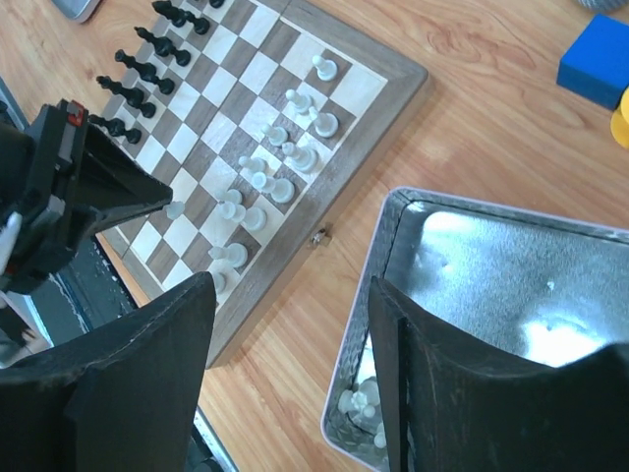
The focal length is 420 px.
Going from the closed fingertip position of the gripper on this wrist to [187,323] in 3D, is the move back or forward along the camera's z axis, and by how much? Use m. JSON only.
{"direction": "back", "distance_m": 0.034}

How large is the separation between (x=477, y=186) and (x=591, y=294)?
96 mm

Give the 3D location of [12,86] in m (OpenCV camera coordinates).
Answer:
(-0.432, -0.214, 0.587)

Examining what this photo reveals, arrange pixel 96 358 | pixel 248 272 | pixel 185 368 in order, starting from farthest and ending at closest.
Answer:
pixel 248 272, pixel 185 368, pixel 96 358

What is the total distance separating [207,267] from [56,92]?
1.215ft

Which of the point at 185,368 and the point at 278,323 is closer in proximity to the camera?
the point at 185,368

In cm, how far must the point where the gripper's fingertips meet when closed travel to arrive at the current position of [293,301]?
19.9

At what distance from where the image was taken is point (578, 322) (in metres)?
0.256

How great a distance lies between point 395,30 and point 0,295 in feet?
1.037

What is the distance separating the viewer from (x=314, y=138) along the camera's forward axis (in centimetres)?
32.6

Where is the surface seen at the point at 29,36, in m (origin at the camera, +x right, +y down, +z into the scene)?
(-0.404, -0.283, 0.584)

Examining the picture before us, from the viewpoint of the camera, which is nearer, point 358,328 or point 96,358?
point 96,358

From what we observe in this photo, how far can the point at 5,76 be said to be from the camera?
599 mm

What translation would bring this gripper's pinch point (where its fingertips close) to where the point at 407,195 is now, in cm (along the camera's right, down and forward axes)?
(7.1, -4.4, 13.3)

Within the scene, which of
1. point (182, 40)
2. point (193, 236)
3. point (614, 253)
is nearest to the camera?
point (614, 253)

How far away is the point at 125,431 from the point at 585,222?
263 millimetres

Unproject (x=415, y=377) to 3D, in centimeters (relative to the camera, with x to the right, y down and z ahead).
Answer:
(2.0, 2.8, 8.5)

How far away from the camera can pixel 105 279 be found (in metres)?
0.448

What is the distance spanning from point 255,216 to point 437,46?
0.626 feet

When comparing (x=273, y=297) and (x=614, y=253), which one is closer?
(x=614, y=253)

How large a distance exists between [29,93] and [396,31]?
51.1cm

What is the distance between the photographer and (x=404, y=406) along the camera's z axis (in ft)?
0.309

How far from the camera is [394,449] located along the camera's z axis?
0.341 feet

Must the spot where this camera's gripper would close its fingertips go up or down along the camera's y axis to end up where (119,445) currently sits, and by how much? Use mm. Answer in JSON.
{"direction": "down", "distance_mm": 20}

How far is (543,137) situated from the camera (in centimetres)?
27.8

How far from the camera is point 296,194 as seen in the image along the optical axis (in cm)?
32.7

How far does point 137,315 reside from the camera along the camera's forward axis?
0.340ft
